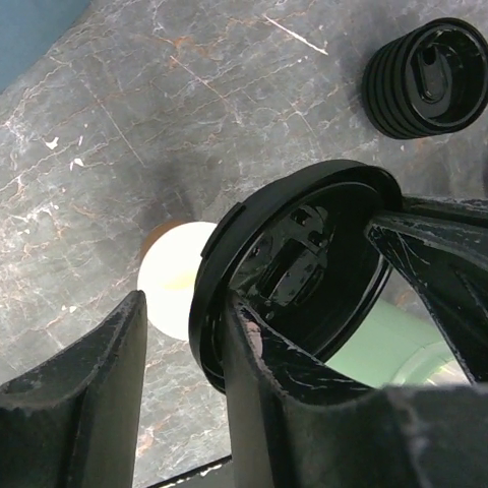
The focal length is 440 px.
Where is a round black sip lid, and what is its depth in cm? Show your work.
Pixel: (430, 70)
Edge pixels: (405, 35), (453, 131)
Apparent size = √((453 − 405)² + (131 − 35)²) = 107 px
Actual size ≈ 8.7 cm
Depth = focal length × actual size / apparent size = 440 × 8.7 / 107 = 35.8 cm
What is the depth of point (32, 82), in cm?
34.5
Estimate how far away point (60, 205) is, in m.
0.370
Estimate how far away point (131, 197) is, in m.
0.382
